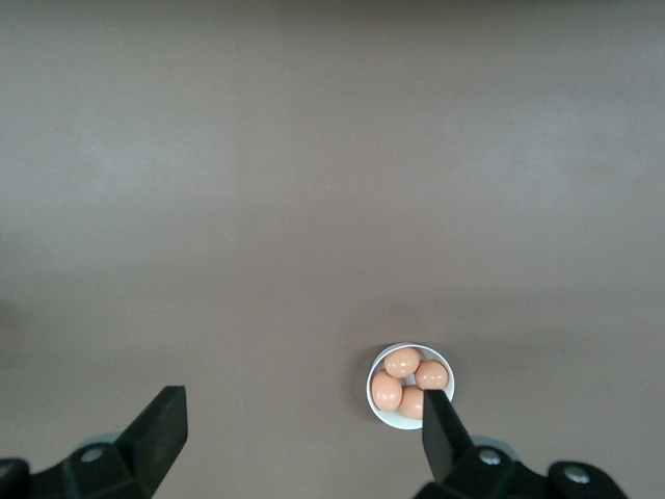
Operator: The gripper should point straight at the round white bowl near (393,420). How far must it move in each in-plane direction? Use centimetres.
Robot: Right: 9.2 cm, down: 20.9 cm.
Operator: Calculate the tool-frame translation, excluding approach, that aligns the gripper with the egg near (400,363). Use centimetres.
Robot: Right: 10.0 cm, down: 12.9 cm.
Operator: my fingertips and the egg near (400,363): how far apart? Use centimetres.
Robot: About 38.7 cm.
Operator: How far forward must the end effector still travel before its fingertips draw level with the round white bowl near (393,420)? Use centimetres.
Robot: About 35.1 cm.
